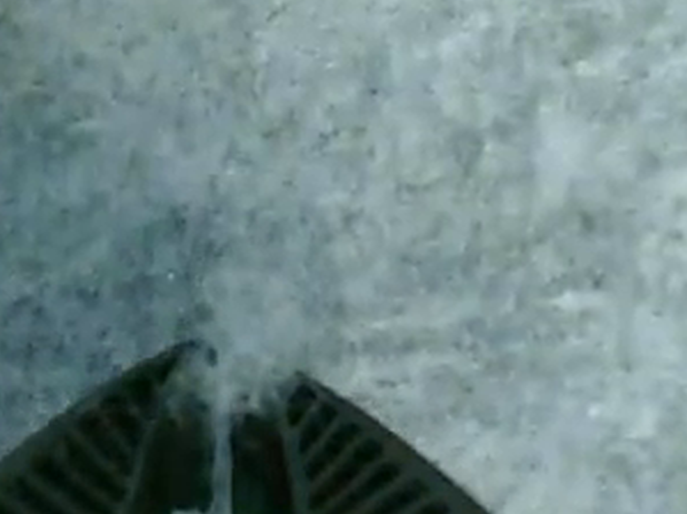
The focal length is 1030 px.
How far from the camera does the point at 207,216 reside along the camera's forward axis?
5.60 inches

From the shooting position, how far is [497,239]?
0.138 metres

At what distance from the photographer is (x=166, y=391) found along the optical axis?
119mm

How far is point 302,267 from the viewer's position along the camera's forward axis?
0.140 meters

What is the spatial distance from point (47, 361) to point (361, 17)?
6.5 cm

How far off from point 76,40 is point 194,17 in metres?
0.017

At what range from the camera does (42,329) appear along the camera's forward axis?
0.144 metres

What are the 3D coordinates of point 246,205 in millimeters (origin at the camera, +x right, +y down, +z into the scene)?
(-13, -7, 142)

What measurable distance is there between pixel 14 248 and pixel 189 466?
4.7cm

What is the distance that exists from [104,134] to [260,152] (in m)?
0.023

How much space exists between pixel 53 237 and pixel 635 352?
0.080 metres

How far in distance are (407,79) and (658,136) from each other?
33mm

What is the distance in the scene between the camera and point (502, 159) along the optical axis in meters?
0.138

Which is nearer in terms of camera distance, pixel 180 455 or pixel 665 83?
pixel 180 455

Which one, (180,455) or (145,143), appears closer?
(180,455)

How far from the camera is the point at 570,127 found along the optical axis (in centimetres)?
13.7

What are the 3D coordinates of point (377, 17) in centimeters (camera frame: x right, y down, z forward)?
(0.5, -3.3, 14.1)

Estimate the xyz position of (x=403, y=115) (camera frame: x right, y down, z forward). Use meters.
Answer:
(0.008, -0.019, 0.140)

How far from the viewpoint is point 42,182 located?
5.70 inches

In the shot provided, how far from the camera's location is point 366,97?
0.461ft

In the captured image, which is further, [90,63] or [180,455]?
[90,63]
